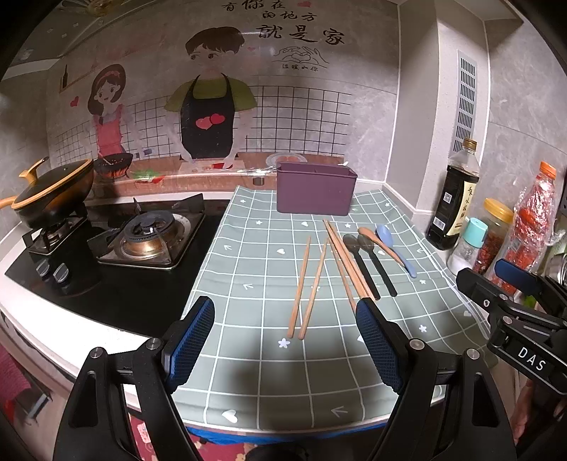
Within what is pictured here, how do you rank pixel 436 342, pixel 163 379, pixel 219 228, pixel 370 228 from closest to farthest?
1. pixel 163 379
2. pixel 436 342
3. pixel 219 228
4. pixel 370 228

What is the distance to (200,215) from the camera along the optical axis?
18.56 inches

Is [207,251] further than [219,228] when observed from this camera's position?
No

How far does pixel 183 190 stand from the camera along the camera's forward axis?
618mm

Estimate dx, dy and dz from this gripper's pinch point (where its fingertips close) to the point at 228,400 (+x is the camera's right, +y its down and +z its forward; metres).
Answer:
(-0.055, 0.121, 0.034)

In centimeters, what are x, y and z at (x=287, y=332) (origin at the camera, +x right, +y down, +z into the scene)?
(0.4, 11.5, 25.3)

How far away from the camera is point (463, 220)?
0.384 m

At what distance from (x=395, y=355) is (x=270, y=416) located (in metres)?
0.159

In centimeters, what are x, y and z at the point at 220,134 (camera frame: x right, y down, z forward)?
(-18.1, -29.6, 54.6)

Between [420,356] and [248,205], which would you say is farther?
[248,205]

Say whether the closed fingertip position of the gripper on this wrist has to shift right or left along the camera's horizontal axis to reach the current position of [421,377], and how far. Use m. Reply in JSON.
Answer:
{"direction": "right", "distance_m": 0.046}

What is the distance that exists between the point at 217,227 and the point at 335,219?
27.1 centimetres

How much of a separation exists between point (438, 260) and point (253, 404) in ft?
1.373

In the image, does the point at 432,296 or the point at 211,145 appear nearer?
the point at 432,296

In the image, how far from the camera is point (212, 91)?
472mm

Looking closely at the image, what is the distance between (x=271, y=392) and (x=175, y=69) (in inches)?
29.18

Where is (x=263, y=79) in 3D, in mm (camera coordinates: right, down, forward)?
(-56, -425, 463)

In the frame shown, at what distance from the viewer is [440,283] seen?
31.9cm

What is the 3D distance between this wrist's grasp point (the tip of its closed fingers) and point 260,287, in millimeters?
192

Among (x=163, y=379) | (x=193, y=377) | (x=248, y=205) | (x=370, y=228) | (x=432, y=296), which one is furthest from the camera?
(x=248, y=205)

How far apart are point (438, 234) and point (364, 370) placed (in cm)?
38.0

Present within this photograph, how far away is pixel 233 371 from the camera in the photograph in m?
0.199

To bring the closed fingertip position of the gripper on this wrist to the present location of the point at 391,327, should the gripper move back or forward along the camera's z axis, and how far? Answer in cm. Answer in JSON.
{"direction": "back", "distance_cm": 4.9}

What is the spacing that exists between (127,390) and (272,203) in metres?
0.513

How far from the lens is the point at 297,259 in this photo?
14.89 inches

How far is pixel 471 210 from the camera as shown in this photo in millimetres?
422

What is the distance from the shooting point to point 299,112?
20.44 inches
